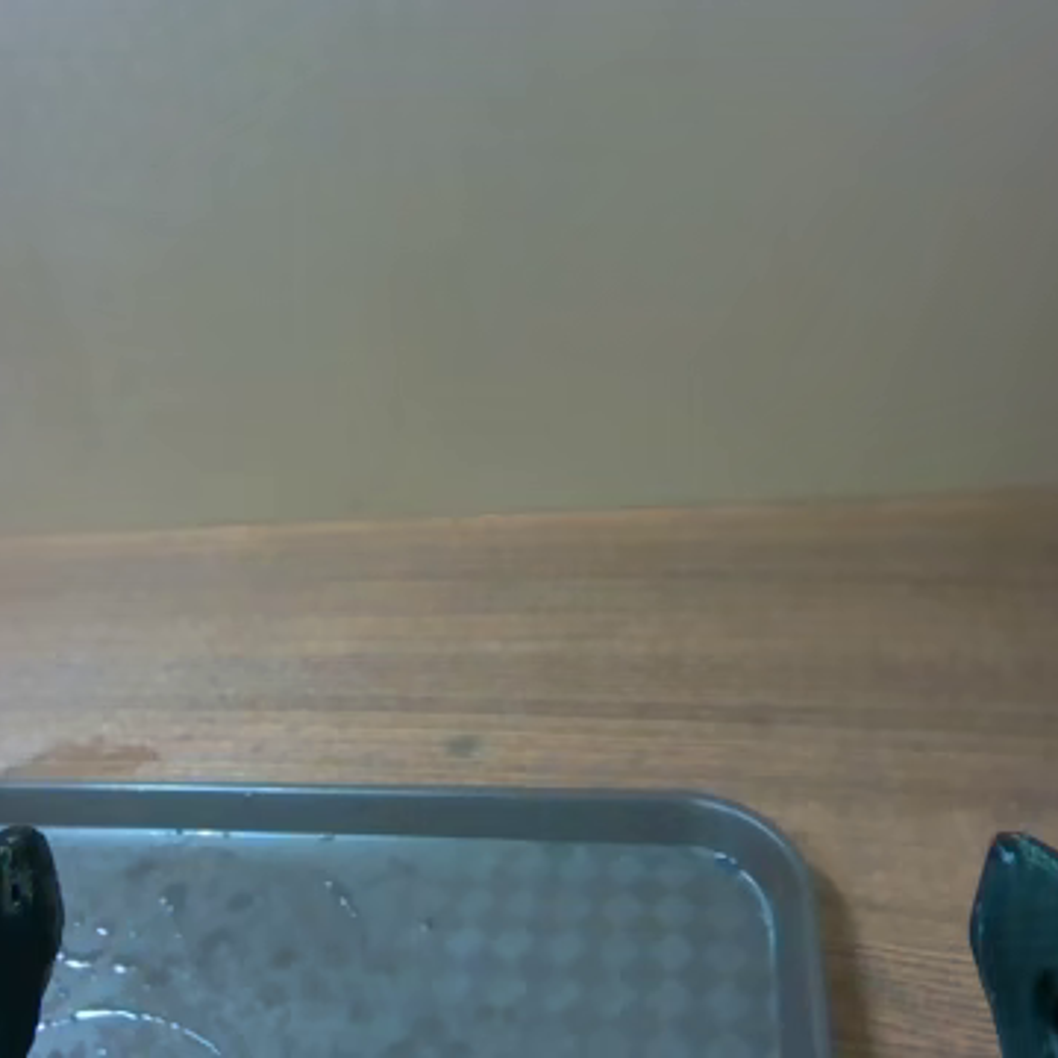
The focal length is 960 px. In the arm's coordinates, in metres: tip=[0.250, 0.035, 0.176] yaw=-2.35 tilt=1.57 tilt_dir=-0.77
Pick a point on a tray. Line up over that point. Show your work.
Tray: at (312, 921)
Going straight down, the gripper lands: below the image
Error right in the image ≈ -0.103 m
Error up in the image ≈ 0.178 m
Image right, in the arm's axes = (cos(yaw), sin(yaw)) = (cos(-2.35), sin(-2.35)) = (-0.703, -0.711)
Image up, in the arm's axes = (-sin(yaw), cos(yaw)) = (0.711, -0.703)
Move = error right × image right + error up × image up = -0.103 × (-0.703, -0.711) + 0.178 × (0.711, -0.703) = (0.199, -0.052) m
Target = tip + move = (0.250, 0.035) + (0.199, -0.052) = (0.449, -0.017) m
Distance to move = √(0.199² + (-0.052)²) = 0.206 m
Lined up to begin with (within 0.02 m)? 0.206 ≥ 0.02, so no
